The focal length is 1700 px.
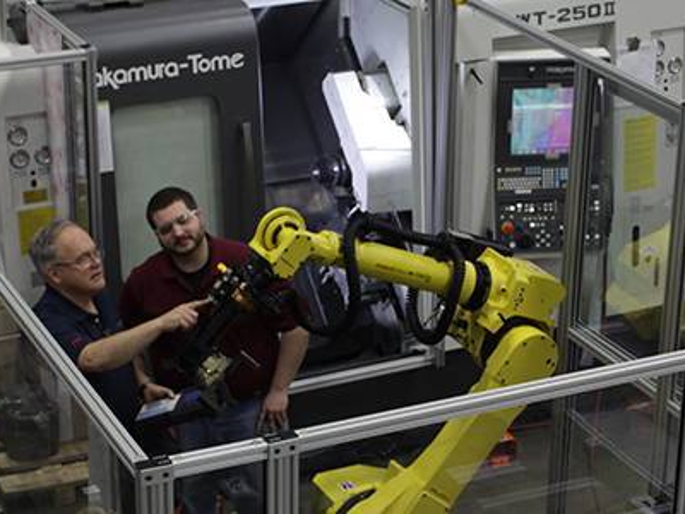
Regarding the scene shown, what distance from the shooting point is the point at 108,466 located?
3.74 meters

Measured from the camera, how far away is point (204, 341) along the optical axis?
17.1 feet

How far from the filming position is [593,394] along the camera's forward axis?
4415 millimetres

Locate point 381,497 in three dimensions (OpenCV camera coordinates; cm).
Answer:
(11, 70, 492)

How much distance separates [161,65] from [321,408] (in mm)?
1523

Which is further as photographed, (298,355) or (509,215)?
(509,215)

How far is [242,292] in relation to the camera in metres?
5.20

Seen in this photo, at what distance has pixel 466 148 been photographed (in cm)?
655

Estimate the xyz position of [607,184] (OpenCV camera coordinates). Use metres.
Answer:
(0.94, -0.26, 6.01)

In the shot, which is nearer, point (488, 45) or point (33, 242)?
point (33, 242)

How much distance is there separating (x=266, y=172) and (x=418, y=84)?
3.55 ft

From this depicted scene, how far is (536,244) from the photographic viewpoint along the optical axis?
6632mm

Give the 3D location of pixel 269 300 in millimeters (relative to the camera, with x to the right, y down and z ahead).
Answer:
(-224, 135, 5249)

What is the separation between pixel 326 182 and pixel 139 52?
1240mm

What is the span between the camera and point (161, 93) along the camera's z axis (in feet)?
20.1

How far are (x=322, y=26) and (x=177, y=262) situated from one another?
214cm

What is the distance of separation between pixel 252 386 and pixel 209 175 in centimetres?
105

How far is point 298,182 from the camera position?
7.35 meters

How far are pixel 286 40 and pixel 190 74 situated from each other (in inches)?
57.0

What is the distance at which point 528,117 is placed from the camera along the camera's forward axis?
21.5 feet

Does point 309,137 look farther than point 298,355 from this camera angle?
Yes
